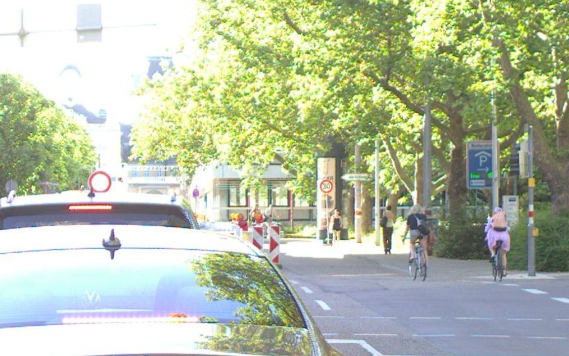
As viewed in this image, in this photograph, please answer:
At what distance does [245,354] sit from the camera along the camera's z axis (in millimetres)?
7628

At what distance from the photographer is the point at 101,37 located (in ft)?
163

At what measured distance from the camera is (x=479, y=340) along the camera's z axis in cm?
2574

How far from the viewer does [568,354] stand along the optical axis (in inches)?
937

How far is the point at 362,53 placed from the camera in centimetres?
7106

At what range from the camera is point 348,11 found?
68.7 metres

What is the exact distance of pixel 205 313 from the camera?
8.48m

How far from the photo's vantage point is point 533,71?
2127 inches

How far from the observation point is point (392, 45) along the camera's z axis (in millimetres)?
68165
